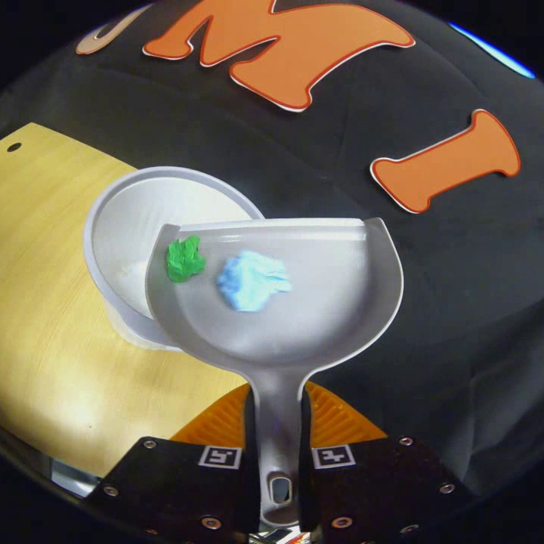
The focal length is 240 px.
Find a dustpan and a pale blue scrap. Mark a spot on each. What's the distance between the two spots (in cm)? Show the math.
Dustpan: at (318, 309), depth ≈ 16.4 cm
Pale blue scrap: at (251, 280), depth ≈ 16.4 cm
Gap in the image plane ≈ 5.1 cm
Depth gap = 16.4 − 16.4 = 0.0 cm
Straight-line distance = √(gap in the image plane² + depth gap²) = √(5.1² + 0.0²) = 5.1 cm
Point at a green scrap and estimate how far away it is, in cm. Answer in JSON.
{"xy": [184, 258], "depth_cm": 16.5}
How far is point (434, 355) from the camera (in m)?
0.549
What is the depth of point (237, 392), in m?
0.120
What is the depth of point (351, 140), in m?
0.291
